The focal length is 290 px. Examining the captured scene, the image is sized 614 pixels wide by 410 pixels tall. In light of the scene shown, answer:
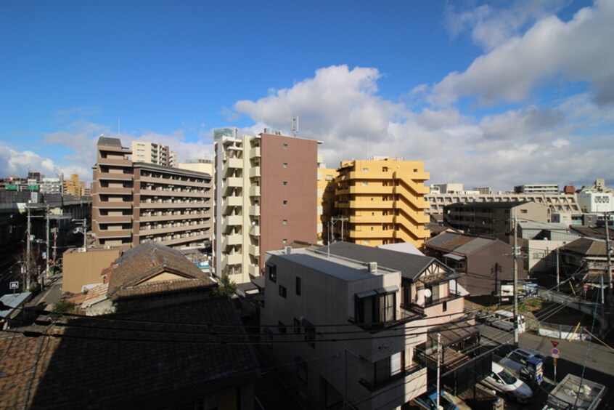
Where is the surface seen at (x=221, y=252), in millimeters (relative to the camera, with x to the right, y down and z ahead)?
(-10904, 6078, 36500)

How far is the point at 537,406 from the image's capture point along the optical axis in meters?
15.6

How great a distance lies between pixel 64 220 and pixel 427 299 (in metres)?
80.2

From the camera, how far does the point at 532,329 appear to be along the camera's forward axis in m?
24.5

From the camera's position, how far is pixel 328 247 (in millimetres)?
19969

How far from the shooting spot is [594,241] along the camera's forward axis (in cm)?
3444

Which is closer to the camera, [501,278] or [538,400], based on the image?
[538,400]

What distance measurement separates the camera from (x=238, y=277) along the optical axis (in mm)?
35469

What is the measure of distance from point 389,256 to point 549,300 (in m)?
24.4

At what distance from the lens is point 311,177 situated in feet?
123

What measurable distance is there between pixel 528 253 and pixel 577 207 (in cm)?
5420

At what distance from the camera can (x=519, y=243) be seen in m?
42.5

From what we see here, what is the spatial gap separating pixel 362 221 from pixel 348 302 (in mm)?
29469

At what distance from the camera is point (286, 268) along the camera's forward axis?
56.8 ft

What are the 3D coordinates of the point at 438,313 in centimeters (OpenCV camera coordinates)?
(847, 701, 1845)

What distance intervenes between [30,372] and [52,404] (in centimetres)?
169

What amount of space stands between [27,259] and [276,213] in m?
27.9

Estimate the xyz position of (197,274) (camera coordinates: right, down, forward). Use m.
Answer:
(-7.96, 5.05, 20.81)

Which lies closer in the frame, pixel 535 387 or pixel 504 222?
pixel 535 387

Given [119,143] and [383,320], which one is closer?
[383,320]

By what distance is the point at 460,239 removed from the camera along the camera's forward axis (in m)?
35.6

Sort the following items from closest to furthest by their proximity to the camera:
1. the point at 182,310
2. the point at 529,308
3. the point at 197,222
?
the point at 182,310
the point at 529,308
the point at 197,222

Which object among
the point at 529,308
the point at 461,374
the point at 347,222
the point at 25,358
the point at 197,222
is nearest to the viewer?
the point at 25,358
